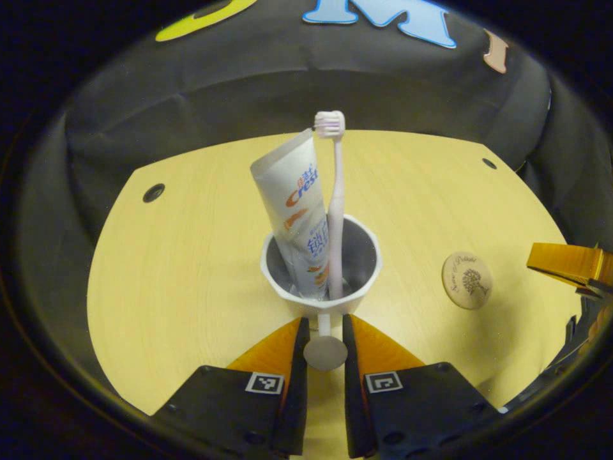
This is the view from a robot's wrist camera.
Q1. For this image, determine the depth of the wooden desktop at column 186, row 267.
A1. 27.7 cm

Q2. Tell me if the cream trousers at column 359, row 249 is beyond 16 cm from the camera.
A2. No cream trousers visible

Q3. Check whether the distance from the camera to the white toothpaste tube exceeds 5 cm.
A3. Yes

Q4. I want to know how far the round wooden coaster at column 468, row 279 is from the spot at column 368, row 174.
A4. 29.9 cm

